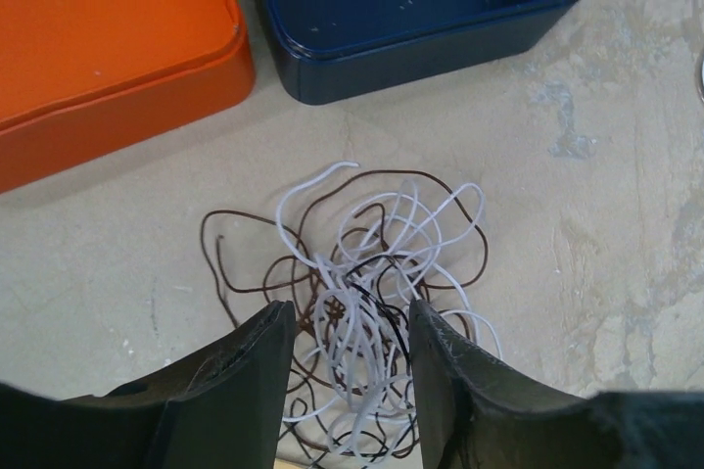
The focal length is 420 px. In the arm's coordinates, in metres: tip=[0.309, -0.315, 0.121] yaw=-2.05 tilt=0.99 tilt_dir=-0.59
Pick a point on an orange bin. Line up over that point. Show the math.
Orange bin: pixel (84, 73)
Going straight down, the gripper lands at: (330, 307)
Offset right in the image ~ -0.142 m
Offset up in the image ~ 0.130 m
Image right, in the arm's axes = (cos(yaw), sin(yaw)) = (cos(-2.05), sin(-2.05)) = (-0.461, -0.887)
Image up, in the arm's axes = (-sin(yaw), cos(yaw)) = (0.887, -0.461)
Move = offset right * image right + offset up * image up = -0.142 * (-0.461, -0.887) + 0.130 * (0.887, -0.461) = (0.181, 0.066) m
Target = tip + move = (0.309, -0.315) + (0.181, 0.066) = (0.490, -0.249) m
Distance to move = sqrt(0.181**2 + 0.066**2) = 0.193 m
Lined up already (within 0.02 m)? 0.193 >= 0.02, so no
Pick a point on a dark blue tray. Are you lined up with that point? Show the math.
Dark blue tray: pixel (352, 46)
Going straight down, the gripper lands at: (330, 307)
Offset right in the image ~ 0.004 m
Offset up in the image ~ 0.126 m
Image right, in the arm's axes = (cos(yaw), sin(yaw)) = (cos(-2.05), sin(-2.05)) = (-0.461, -0.887)
Image up, in the arm's axes = (-sin(yaw), cos(yaw)) = (0.887, -0.461)
Move = offset right * image right + offset up * image up = 0.004 * (-0.461, -0.887) + 0.126 * (0.887, -0.461) = (0.110, -0.062) m
Target = tip + move = (0.309, -0.315) + (0.110, -0.062) = (0.419, -0.377) m
Distance to move = sqrt(0.110**2 + (-0.062)**2) = 0.126 m
Lined up (within 0.02 m)? 0.126 >= 0.02, so no
